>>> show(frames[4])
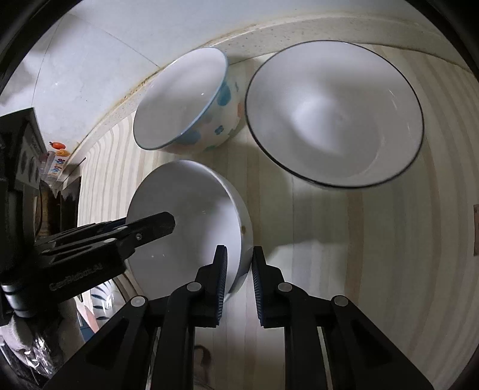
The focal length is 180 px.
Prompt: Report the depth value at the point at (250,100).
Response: Around 10.4cm

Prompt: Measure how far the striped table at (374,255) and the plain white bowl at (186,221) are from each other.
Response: Around 16.0cm

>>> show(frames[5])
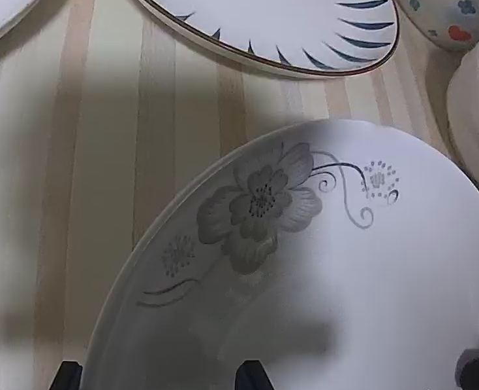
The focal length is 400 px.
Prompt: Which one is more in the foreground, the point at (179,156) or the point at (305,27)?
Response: The point at (179,156)

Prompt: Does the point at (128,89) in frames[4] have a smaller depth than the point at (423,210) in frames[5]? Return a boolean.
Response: False

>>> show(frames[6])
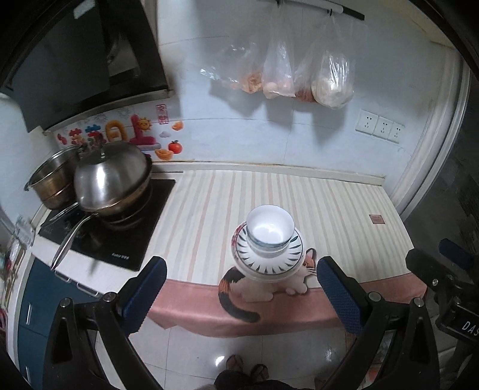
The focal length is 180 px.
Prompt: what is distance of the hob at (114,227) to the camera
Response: Around 52.0cm

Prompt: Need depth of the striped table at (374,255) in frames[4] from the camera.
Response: Around 10.7cm

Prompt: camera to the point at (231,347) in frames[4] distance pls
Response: Around 14.7cm

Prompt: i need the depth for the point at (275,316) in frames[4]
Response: Around 6.0cm

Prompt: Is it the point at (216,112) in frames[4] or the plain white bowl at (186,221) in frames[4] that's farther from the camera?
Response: The plain white bowl at (186,221) in frames[4]

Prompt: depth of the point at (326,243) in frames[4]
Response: Around 12.6cm

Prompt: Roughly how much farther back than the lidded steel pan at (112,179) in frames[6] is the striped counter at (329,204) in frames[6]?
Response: Around 22.0cm

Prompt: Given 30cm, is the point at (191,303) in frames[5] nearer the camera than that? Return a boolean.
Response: True

